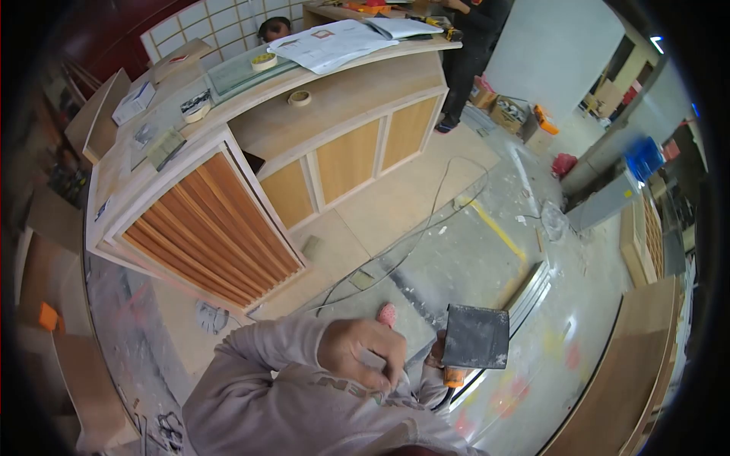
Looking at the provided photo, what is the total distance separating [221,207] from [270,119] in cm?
49.0

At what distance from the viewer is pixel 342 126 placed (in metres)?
0.857

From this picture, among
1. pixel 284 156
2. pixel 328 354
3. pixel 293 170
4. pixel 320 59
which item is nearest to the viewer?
pixel 328 354

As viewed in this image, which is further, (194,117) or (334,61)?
(334,61)

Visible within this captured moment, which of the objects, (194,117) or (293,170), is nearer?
(194,117)

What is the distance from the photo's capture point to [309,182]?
102.7 cm

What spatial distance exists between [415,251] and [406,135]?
73.9 centimetres

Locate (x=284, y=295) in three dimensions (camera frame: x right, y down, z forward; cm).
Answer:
(-40.8, 35.8, 122.7)

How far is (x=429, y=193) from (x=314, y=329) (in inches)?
58.20

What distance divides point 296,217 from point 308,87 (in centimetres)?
70.5

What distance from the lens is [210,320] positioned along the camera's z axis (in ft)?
3.670

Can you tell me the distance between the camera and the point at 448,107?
67.03 inches

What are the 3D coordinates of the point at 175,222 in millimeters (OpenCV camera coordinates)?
(-542, -26, 541)

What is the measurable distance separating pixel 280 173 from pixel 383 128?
51.9cm

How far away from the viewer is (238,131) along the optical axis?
33.58 inches

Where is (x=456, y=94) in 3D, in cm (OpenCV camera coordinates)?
(78.3, -108.0, 150.6)

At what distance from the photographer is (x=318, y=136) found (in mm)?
833

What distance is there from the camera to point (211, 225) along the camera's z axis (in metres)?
0.644

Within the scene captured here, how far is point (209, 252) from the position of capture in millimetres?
712

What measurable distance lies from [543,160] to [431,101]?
1803 millimetres

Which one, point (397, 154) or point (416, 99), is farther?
point (397, 154)

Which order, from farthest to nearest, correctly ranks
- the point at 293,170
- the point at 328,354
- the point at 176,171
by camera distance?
the point at 293,170 > the point at 176,171 > the point at 328,354

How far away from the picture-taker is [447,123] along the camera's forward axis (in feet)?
5.759
